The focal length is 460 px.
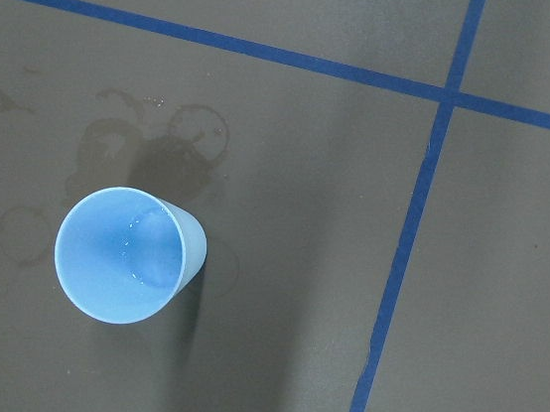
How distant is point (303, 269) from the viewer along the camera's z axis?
1.066 feet

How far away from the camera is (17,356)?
0.35 meters

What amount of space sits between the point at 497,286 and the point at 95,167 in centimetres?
30.0

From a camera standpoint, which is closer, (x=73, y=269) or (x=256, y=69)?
(x=73, y=269)

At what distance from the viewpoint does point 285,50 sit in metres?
0.33

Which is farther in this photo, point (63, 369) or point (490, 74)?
point (63, 369)

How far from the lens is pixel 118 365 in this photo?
34.1cm

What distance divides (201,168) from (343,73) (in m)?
0.12

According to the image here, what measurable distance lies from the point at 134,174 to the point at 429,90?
0.22m

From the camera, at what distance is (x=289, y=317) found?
0.33 m

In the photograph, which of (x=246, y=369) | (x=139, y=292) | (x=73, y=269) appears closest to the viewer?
(x=73, y=269)

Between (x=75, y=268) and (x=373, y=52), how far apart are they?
0.794 ft

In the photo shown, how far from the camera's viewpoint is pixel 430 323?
1.032 feet

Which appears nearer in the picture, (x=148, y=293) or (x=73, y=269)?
(x=73, y=269)

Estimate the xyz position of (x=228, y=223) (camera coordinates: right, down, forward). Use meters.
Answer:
(-0.033, 0.013, 0.332)

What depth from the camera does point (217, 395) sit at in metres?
0.33

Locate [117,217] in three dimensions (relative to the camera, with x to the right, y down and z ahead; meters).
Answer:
(-0.105, 0.008, 0.306)

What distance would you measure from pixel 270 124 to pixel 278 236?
8.1 centimetres

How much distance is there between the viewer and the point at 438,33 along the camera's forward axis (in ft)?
1.04

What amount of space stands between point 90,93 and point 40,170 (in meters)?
0.07

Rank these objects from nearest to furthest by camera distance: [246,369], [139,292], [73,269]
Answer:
[73,269], [139,292], [246,369]

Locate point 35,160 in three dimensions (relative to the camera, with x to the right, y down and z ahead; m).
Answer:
(-0.183, -0.035, 0.351)

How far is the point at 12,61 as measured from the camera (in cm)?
35.4
